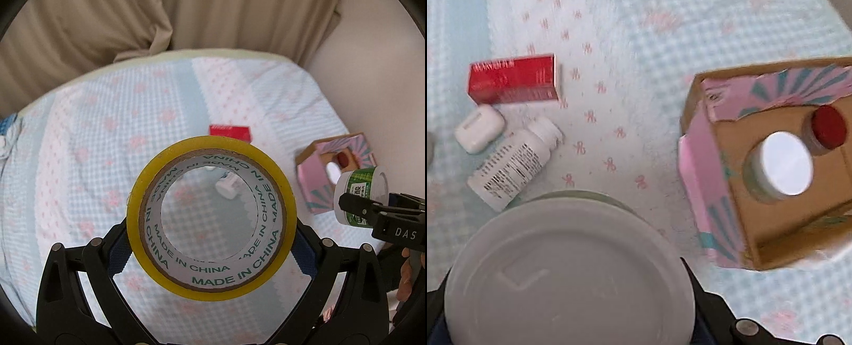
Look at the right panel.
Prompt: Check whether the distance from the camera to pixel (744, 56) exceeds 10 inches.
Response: Yes.

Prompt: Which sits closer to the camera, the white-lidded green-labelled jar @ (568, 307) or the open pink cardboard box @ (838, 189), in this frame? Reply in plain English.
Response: The closer one is the white-lidded green-labelled jar.

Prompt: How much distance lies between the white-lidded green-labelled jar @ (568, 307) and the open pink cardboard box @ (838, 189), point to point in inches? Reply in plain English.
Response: I get 15.1 inches.

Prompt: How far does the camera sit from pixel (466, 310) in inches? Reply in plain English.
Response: It's roughly 2.9 inches from the lens.

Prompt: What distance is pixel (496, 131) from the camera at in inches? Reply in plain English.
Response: It's about 13.0 inches away.

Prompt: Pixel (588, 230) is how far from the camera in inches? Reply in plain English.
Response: Depth: 3.2 inches.

